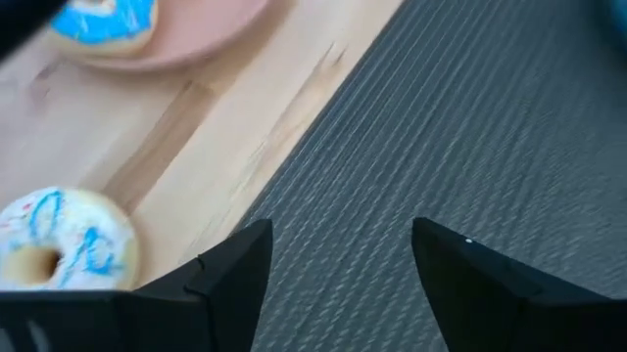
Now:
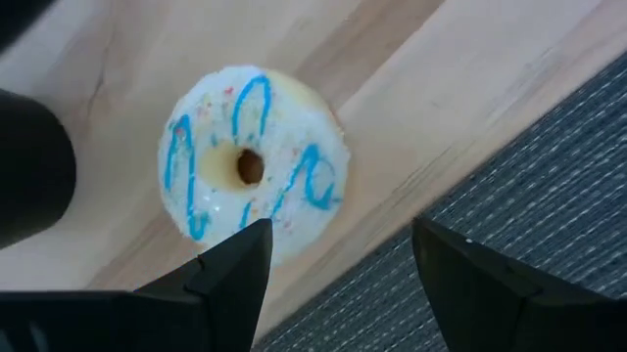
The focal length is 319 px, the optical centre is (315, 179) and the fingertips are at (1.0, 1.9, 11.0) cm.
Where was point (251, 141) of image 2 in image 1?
[49, 239]
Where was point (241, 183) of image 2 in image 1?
[46, 278]
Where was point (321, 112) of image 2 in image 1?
[101, 206]
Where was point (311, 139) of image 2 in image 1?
[90, 224]
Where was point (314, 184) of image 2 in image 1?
[94, 256]
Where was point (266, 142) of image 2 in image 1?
[59, 235]
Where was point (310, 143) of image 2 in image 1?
[89, 227]
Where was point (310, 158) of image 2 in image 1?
[89, 238]
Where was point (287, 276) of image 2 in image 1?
out of view
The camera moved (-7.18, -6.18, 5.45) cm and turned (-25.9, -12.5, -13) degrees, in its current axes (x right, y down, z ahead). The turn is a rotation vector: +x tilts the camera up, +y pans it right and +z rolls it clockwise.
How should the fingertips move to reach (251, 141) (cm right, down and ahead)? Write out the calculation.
In image 1: (49, 239)
Lens distortion: small
Corrected for the turn = (49, 239) rotated by (25.9, 12.5, 13) degrees = (149, 45)
Disparity in x = 149 - 251 = -102 px
Pixels from centre = 149 - 315 = -166 px
Depth = (focal length * move right - pixels from centre * move ahead) / disparity = (319 * (-7.18) - (-166) * 5.45) / (-102) = (-2290.42 - (-904.7)) / (-102) = -1385.72 / (-102) = 13.6 cm
Right of the camera = (x - centre x) * depth / focal length = (251 - 315) * 13.6 / 319 = -2.7 cm
Down from the camera = (y - centre y) * depth / focal length = (141 - 179) * 13.6 / 319 = -1.6 cm
From the fingertips = (right, down, depth) - fingertips = (-2.7, -1.6, 13.6) - (1.0, 1.9, 11.0) = (-3.7, -3.5, 2.6) cm
Between the fingers? no
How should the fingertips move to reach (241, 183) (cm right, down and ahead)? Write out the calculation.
In image 1: (46, 278)
Lens distortion: small
Corrected for the turn = (46, 278) rotated by (25.9, 12.5, 13) degrees = (149, 80)
Disparity in y = 80 - 183 = -103 px
Pixels from centre = 80 - 179 = -99 px
Depth = (focal length * move down - pixels from centre * move ahead) / disparity = (319 * (-6.18) - (-99) * 5.45) / (-103) = (-1971.42 - (-539.55)) / (-103) = -1431.87 / (-103) = 13.9 cm
Right of the camera = (x - centre x) * depth / focal length = (241 - 315) * 13.9 / 319 = -3.2 cm
Down from the camera = (y - centre y) * depth / focal length = (183 - 179) * 13.9 / 319 = 0.2 cm
From the fingertips = (right, down, depth) - fingertips = (-3.2, 0.2, 13.9) - (1.0, 1.9, 11.0) = (-4.2, -1.7, 2.9) cm
Between the fingers? no
